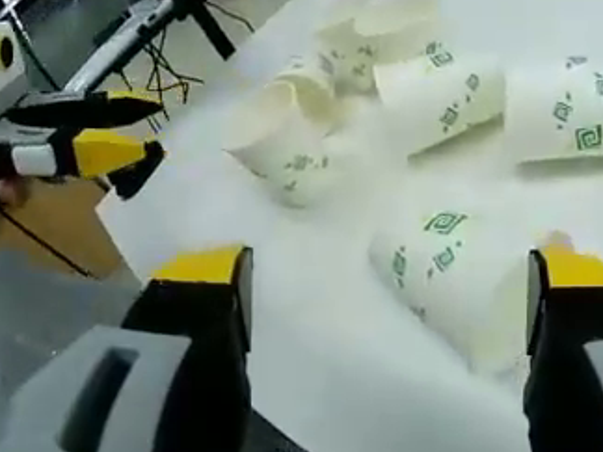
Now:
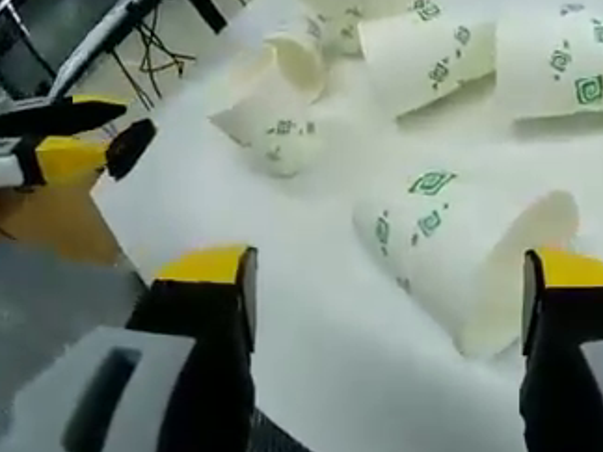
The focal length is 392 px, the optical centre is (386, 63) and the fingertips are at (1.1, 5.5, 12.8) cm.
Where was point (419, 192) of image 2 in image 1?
[433, 230]
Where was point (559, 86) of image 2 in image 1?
[561, 134]
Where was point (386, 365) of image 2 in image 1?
[400, 387]
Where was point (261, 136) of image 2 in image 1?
[278, 170]
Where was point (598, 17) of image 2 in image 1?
[599, 71]
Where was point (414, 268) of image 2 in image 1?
[429, 300]
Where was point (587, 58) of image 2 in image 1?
[587, 110]
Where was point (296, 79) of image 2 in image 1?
[311, 114]
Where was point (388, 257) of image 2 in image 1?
[404, 289]
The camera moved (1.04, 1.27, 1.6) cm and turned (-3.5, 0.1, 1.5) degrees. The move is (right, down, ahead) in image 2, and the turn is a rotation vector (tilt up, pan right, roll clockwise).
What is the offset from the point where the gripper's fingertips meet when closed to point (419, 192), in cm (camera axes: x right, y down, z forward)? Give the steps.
Match in image 1: (433, 230)
Lens distortion: too large to triangulate
Depth ≈ 15.5 cm
Right of the camera ≈ 1.3 cm
Down from the camera ≈ 5.3 cm
From the fingertips = (right, down, depth) − fingertips = (1.3, 5.3, 15.5) − (1.1, 5.5, 12.8) = (0.2, -0.2, 2.7) cm
Between the fingers? no
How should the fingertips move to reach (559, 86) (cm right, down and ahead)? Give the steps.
Match in image 1: (561, 134)
Lens distortion: too large to triangulate
Depth ≈ 18.6 cm
Right of the camera ≈ 8.8 cm
Down from the camera ≈ 1.2 cm
From the fingertips = (right, down, depth) − fingertips = (8.8, 1.2, 18.6) − (1.1, 5.5, 12.8) = (7.7, -4.3, 5.8) cm
Between the fingers? no
